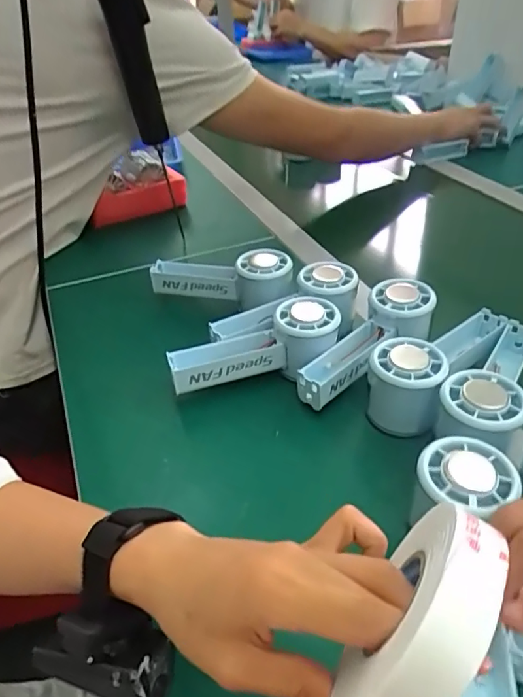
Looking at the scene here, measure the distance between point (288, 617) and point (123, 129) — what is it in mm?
577

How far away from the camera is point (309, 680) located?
0.201m

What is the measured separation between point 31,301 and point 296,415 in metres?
0.403

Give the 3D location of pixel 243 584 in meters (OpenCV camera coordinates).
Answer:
(-0.007, 0.093, 0.204)

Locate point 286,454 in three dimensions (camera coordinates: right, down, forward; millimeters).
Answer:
(20, 85, 414)

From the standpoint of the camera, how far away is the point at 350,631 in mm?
183

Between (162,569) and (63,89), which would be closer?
(162,569)

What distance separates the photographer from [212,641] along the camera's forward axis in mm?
208

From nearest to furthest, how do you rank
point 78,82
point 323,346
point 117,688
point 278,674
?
point 278,674
point 117,688
point 323,346
point 78,82

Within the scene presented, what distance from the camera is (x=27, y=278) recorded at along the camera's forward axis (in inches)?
25.30

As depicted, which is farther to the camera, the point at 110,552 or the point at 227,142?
the point at 227,142

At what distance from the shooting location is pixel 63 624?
0.845 ft

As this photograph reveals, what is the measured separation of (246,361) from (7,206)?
13.14 inches

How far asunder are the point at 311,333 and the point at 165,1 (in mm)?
405

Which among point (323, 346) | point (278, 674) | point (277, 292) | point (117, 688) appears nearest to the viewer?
point (278, 674)

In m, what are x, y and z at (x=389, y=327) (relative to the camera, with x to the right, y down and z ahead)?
(0.112, -0.018, 0.450)

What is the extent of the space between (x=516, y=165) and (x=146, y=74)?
2.257ft

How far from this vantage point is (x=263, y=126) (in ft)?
2.438

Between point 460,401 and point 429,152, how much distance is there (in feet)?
2.265

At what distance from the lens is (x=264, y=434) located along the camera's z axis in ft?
1.378

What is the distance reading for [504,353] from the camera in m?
0.467

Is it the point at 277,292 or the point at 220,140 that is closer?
the point at 277,292

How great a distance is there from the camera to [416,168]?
0.924 m
